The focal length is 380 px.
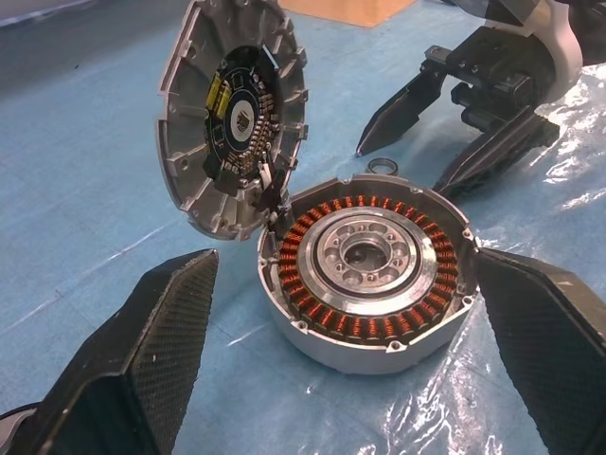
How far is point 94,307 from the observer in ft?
0.579

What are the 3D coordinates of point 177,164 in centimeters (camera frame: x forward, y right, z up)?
(11.8, -4.0, 2.1)

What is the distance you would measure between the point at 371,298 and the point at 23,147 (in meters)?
0.276

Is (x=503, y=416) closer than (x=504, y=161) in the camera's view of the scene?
Yes

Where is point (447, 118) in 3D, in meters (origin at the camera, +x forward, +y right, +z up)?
(0.262, 0.100, 0.078)

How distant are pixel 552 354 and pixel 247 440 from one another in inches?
4.14

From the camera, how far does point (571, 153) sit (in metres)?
0.224

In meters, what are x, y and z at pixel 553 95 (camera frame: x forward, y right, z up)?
(0.212, 0.142, 0.077)

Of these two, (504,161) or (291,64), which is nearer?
(291,64)

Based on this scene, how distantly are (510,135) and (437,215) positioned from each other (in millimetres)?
72

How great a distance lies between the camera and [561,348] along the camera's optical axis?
2.61 inches

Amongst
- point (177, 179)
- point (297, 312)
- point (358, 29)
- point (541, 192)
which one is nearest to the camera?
point (177, 179)

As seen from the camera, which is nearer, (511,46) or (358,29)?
(511,46)

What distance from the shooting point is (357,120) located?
0.262 metres

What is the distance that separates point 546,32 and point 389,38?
18.9cm

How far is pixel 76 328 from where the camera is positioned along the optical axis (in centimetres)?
16.9

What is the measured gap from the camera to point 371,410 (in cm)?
13.7

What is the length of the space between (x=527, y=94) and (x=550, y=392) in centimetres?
18.6

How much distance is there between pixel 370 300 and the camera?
14.8 cm

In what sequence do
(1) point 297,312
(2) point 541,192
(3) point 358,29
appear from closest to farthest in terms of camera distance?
(1) point 297,312 → (2) point 541,192 → (3) point 358,29

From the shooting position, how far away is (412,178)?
219 millimetres

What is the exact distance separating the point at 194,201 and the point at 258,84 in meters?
0.057

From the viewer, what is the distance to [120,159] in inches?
9.96
